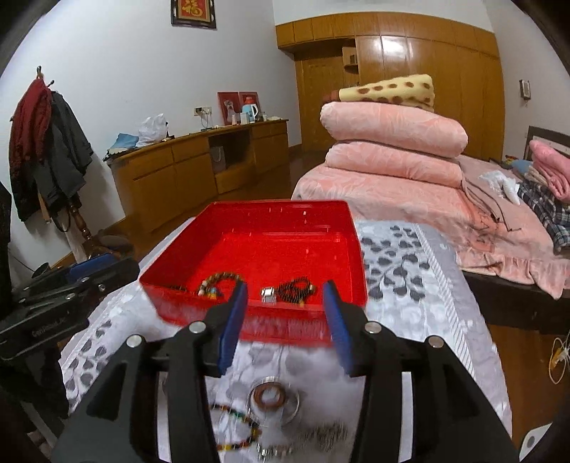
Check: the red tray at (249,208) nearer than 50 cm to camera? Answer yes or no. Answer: yes
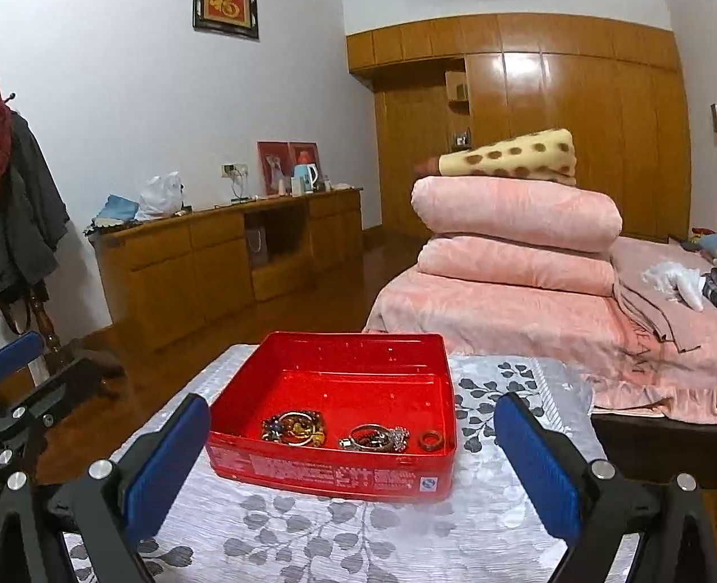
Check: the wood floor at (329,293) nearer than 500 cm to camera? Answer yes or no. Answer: yes
